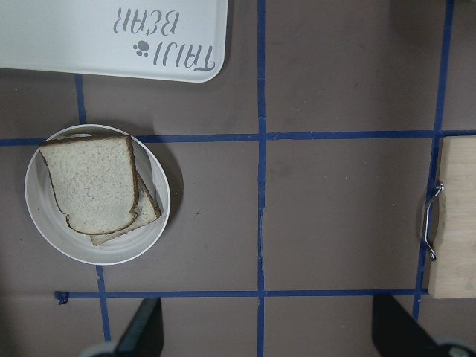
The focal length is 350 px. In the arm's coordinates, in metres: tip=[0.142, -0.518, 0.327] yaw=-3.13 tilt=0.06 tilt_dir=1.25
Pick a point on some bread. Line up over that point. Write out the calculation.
Bread: pixel (91, 169)
Where the gripper would land: (252, 180)
Error right in the image ≈ -0.208 m
Error up in the image ≈ 0.026 m
Image right, in the arm's axes = (cos(yaw), sin(yaw)) = (cos(-3.13), sin(-3.13)) = (-1.000, -0.012)
Image up, in the arm's axes = (-sin(yaw), cos(yaw)) = (0.012, -1.000)
Move = error right × image right + error up × image up = -0.208 × (-1.000, -0.012) + 0.026 × (0.012, -1.000) = (0.208, -0.024) m
New position = tip + move = (0.142, -0.518) + (0.208, -0.024) = (0.350, -0.542) m
Length of the move = √(0.208² + (-0.024)²) = 0.209 m
Lined up already (within 0.02 m)? 0.209 ≥ 0.02, so no
